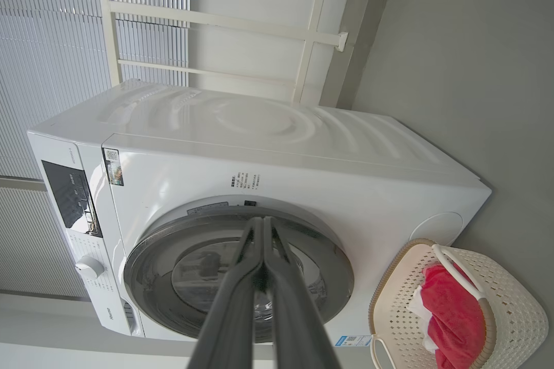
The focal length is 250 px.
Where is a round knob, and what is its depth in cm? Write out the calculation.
Position in the image: (90, 268)
Edges: (80, 259), (97, 276)
Size in the image = sqrt((97 - 80)^2 + (276 - 259)^2) = 24 px
True size: about 5.4 cm
Distance from the camera = focal length * true size / size in the image = 250 * 5.4 / 24 = 56.2 cm
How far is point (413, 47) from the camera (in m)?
0.744
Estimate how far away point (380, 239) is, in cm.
49.6
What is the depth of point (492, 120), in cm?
47.1
